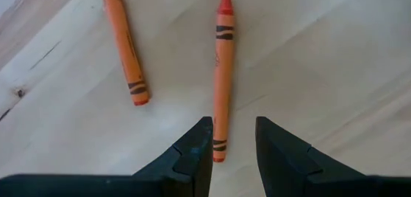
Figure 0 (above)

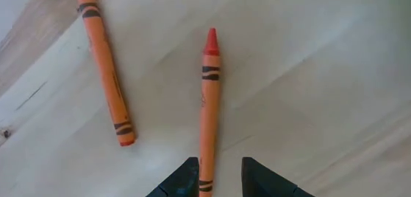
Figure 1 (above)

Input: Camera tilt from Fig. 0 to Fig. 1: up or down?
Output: Up
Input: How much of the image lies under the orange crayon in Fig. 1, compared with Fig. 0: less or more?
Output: Less
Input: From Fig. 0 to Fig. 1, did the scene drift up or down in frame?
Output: Down
